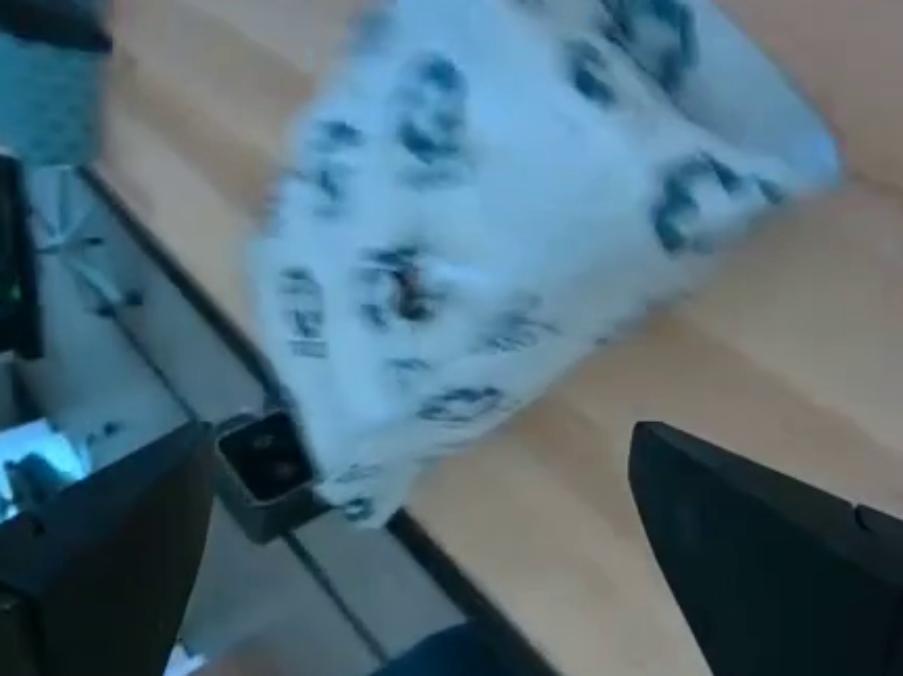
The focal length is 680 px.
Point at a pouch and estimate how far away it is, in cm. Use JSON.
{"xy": [505, 243], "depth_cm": 14.2}
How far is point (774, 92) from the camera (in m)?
0.14
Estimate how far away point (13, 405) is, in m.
4.10
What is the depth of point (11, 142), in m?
0.42
